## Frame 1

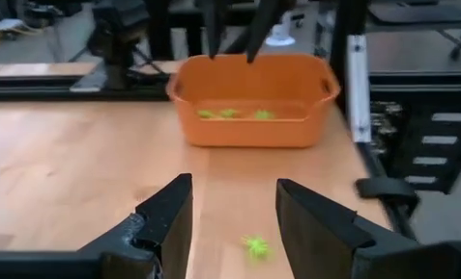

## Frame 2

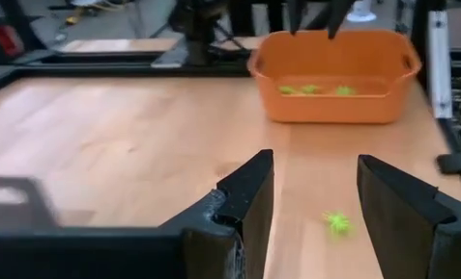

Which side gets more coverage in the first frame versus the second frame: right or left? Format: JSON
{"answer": "right"}
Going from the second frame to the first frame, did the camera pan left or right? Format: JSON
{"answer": "right"}
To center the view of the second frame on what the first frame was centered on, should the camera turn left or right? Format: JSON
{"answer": "right"}
